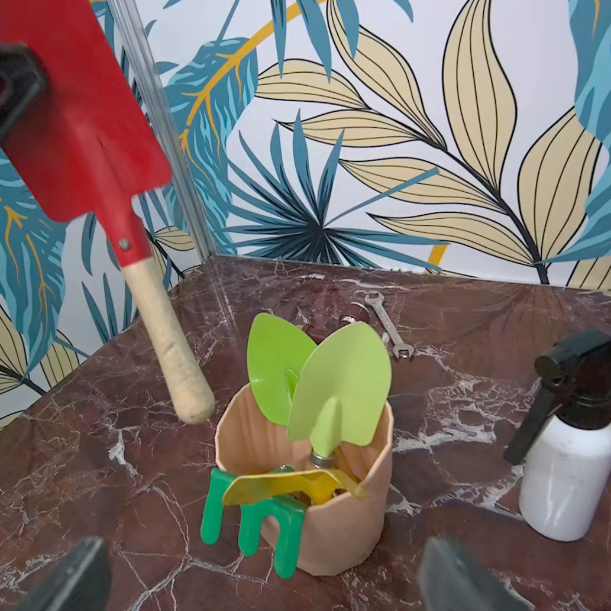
To be aimed dead at the red shovel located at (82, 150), I should move in my camera view up.
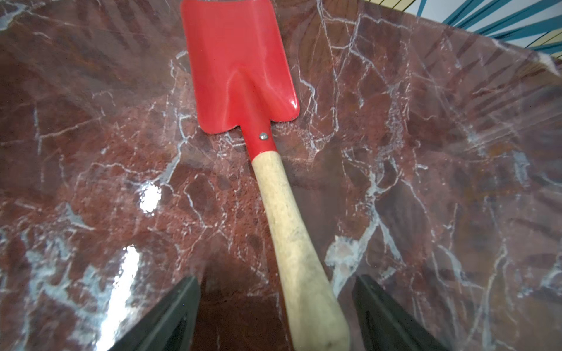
To be aimed dead at the red shovel, I should move in my camera view up.
